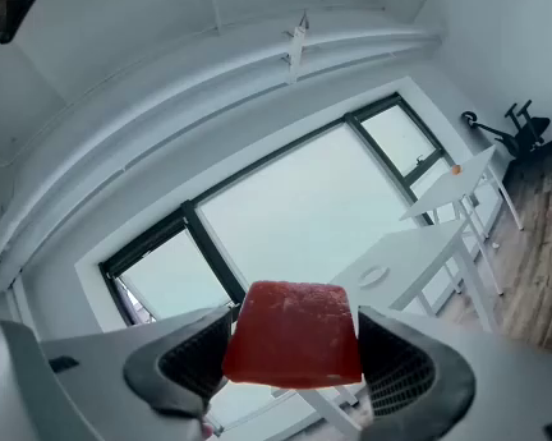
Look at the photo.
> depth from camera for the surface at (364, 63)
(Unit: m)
Measured from the camera, the surface at (364, 63) is 1.23 m away.
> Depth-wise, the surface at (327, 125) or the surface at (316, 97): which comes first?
Of the surface at (327, 125) and the surface at (316, 97), the lower depth value goes to the surface at (316, 97).
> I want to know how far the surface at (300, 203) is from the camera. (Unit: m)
The z-distance from the camera to the surface at (300, 203) is 1.42 m.
